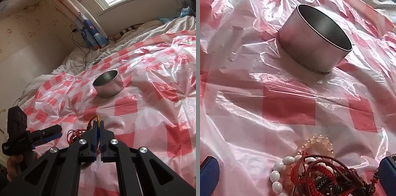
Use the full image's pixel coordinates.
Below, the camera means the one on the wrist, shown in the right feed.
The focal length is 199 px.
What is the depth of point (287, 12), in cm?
32.2
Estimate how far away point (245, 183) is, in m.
0.13
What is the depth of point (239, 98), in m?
0.18
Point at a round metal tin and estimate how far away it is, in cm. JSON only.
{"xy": [315, 42], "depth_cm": 23.6}
